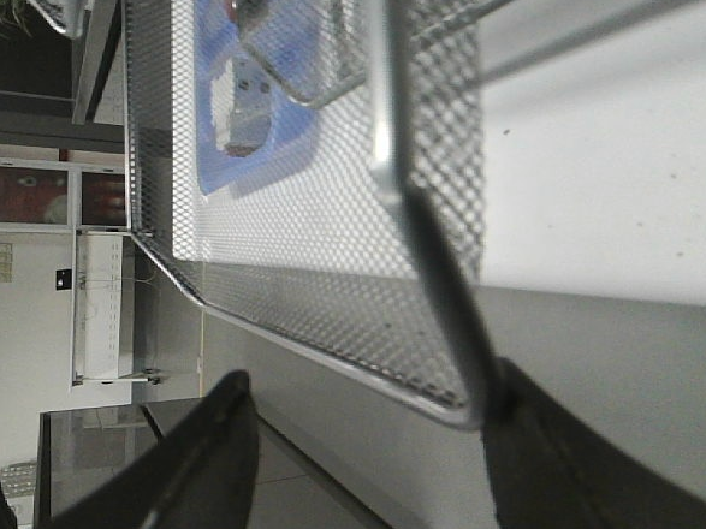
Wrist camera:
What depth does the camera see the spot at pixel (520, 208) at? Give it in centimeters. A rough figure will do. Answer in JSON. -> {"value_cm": 24}
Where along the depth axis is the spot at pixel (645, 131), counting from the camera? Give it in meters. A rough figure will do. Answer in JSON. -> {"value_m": 0.19}
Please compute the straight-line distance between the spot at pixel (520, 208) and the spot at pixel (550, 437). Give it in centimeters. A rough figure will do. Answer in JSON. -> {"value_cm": 17}
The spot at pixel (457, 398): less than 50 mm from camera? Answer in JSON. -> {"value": false}
